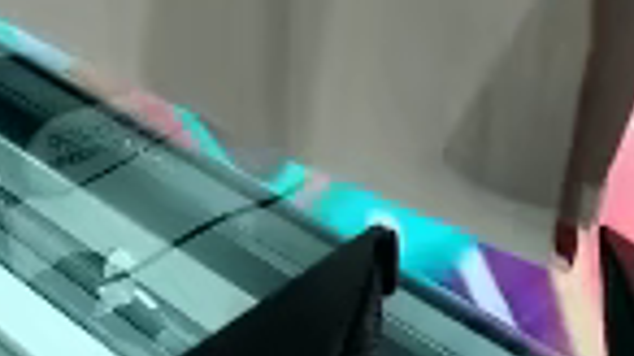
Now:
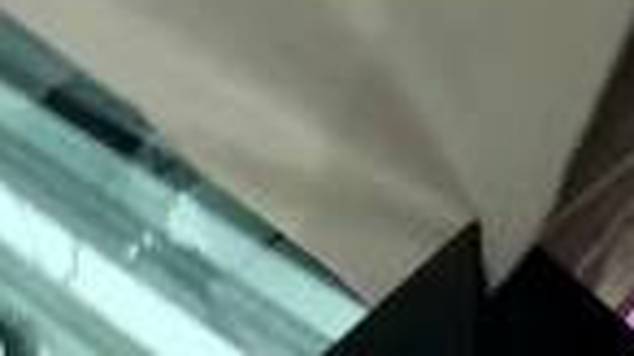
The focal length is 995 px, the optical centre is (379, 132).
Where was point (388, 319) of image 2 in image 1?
on the gripper
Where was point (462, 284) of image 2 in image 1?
on the gripper
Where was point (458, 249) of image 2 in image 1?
on the gripper
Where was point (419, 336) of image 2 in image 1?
on the gripper
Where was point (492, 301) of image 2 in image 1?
on the gripper
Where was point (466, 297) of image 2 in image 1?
on the gripper
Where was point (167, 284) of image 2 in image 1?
out of view
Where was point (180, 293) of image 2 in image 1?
out of view
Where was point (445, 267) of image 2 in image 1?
on the gripper
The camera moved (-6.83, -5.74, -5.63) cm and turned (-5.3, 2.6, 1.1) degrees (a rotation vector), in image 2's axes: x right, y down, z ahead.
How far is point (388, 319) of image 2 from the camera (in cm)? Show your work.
In image 1: it moves with the camera, so can't triangulate
Depth by eye ≈ 12.6 cm
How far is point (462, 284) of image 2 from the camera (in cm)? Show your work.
In image 1: it moves with the camera, so can't triangulate
Depth by eye ≈ 13.9 cm
